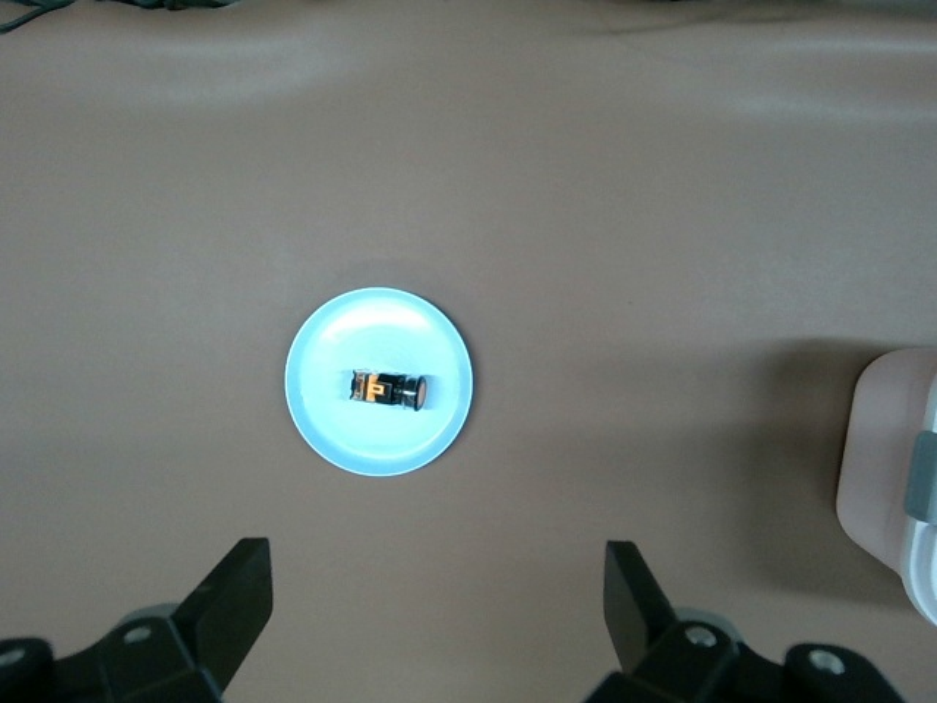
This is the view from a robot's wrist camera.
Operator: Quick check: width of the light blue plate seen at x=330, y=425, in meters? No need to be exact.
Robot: 0.19m
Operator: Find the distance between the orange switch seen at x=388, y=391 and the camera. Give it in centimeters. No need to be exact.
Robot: 54cm
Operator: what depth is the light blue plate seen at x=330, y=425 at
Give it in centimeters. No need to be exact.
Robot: 58cm
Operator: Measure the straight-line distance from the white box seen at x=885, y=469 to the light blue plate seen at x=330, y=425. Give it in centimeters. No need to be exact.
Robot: 50cm
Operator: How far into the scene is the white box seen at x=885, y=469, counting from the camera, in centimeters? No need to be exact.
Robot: 47cm
